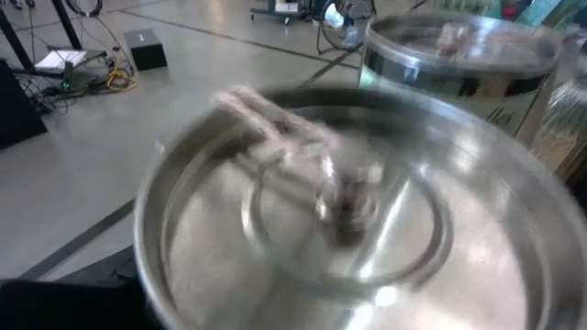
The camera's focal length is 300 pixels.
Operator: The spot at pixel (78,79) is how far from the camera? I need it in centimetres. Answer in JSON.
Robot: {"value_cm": 241}
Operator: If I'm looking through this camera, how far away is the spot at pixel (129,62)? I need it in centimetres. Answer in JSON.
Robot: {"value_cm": 271}
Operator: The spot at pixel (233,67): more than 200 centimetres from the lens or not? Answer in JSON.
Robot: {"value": true}
